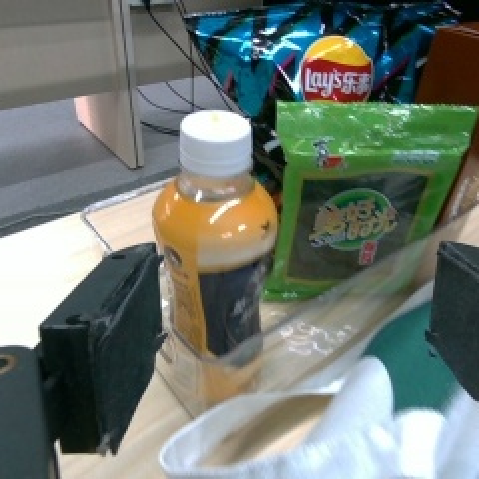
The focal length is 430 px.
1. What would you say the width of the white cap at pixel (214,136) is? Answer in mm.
roughly 28 mm
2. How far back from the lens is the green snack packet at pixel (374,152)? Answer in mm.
roughly 249 mm
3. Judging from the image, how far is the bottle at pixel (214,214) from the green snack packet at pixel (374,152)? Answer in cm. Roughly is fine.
roughly 11 cm
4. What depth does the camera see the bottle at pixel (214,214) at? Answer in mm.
roughly 184 mm
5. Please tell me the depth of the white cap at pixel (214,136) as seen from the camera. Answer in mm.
roughly 171 mm
